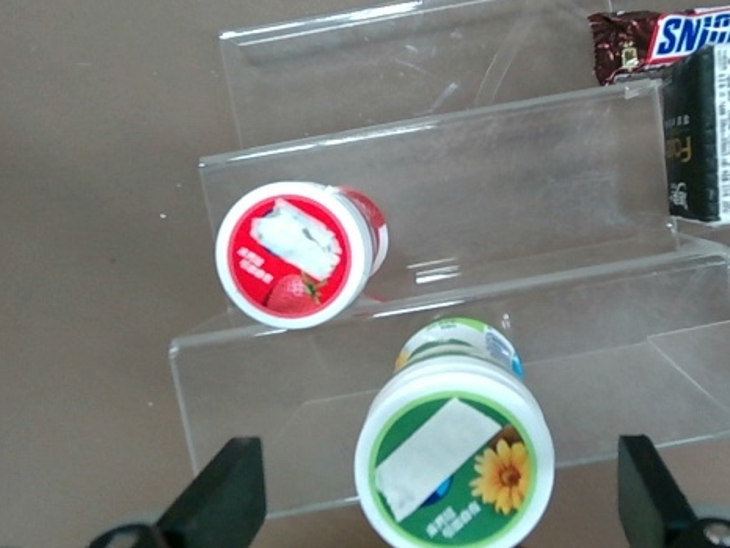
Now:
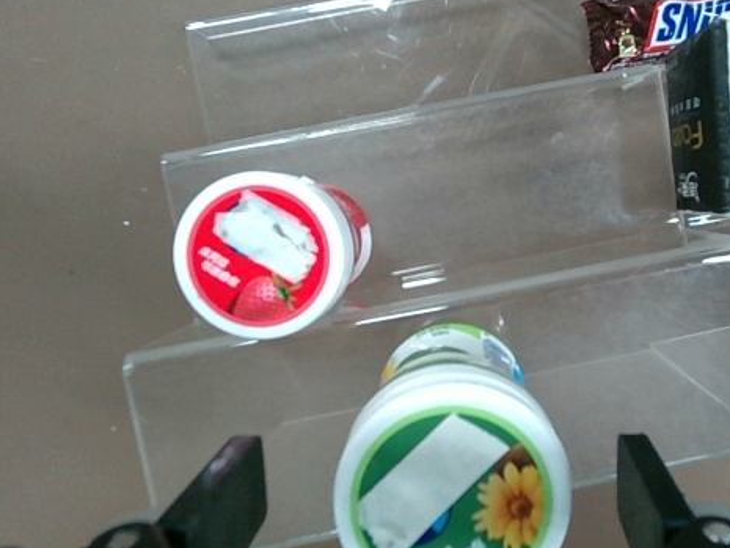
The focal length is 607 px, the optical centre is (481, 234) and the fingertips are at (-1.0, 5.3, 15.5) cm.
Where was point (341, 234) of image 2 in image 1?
[362, 238]
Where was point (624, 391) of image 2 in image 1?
[612, 381]
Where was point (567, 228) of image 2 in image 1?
[568, 230]
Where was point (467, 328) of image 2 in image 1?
[472, 323]
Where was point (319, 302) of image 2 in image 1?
[342, 297]
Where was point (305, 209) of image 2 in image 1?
[330, 216]
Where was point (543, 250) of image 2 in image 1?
[545, 250]
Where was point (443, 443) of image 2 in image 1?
[446, 422]
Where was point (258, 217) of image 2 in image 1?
[289, 222]
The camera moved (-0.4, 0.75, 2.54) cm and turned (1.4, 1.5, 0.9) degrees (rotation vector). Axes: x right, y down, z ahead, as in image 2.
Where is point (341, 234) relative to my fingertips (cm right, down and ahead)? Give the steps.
Same point in image 1: (362, 238)
Lens distortion: small
Without the rotation = (362, 238) rotated by (-1.4, -1.5, -0.9) degrees = (346, 255)
Shift in y = 255 - 234 = 21 px
Pixels from centre = 255 - 234 = 21 px
Depth = (focal length × move down - pixels from centre × move ahead) / shift = (607 × 0.75 - 21 × 2.54) / 21 = (455.25 - 53.34) / 21 = 401.91 / 21 = 19.1 cm
Right of the camera = (x - centre x) × depth / focal length = (341 - 481) × 19.1 / 607 = -4.4 cm
Down from the camera = (y - centre y) × depth / focal length = (234 - 234) × 19.1 / 607 = 0.0 cm
From the fingertips = (right, down, depth) - fingertips = (-4.4, 0.0, 19.1) - (-1.0, 5.3, 15.5) = (-3.4, -5.3, 3.6) cm
Between the fingers? no
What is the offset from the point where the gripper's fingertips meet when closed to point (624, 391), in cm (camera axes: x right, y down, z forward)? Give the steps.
Same point in image 1: (612, 381)
Lens distortion: small
Without the rotation = (612, 381) rotated by (-1.4, -1.5, -0.9) degrees = (599, 394)
Shift in x = 599 - 624 = -25 px
Pixels from centre = 599 - 481 = 118 px
Depth = (focal length × move right - pixels from centre × move ahead) / shift = (607 × (-0.4) - 118 × 2.54) / (-25) = (-242.8 - 299.72) / (-25) = -542.52 / (-25) = 21.7 cm
Right of the camera = (x - centre x) × depth / focal length = (624 - 481) × 21.7 / 607 = 5.1 cm
Down from the camera = (y - centre y) × depth / focal length = (391 - 234) × 21.7 / 607 = 5.6 cm
From the fingertips = (right, down, depth) - fingertips = (5.1, 5.6, 21.7) - (-1.0, 5.3, 15.5) = (6.1, 0.3, 6.2) cm
Between the fingers? no
